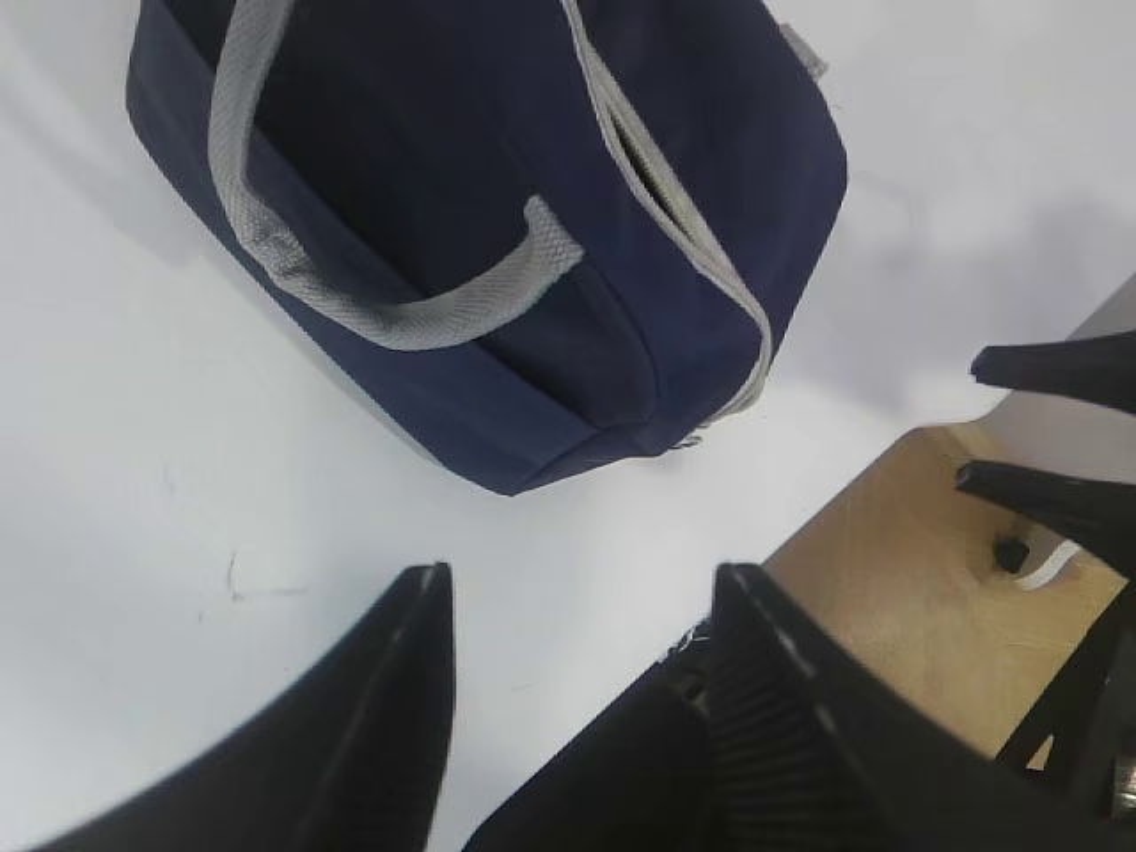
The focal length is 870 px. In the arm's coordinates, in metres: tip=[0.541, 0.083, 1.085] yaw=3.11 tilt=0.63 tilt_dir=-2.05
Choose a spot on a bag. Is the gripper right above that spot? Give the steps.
Bag: at (545, 217)
Spot straight below the gripper: (378, 586)
Gap right in the image ≈ 0.016 m
Gap up in the image ≈ 0.095 m
Image right, in the arm's axes = (cos(yaw), sin(yaw)) = (cos(3.11), sin(3.11)) = (-1.000, 0.032)
Image up, in the arm's axes = (-sin(yaw), cos(yaw)) = (-0.032, -1.000)
Move = gap right × image right + gap up × image up = 0.016 × (-1.000, 0.032) + 0.095 × (-0.032, -1.000) = (-0.019, -0.094) m
New position = tip + move = (0.541, 0.083) + (-0.019, -0.094) = (0.522, -0.011) m
Distance to move = √((-0.019)² + (-0.094)²) = 0.096 m
Lined up (within 0.02 m)? 0.096 ≥ 0.02, so no
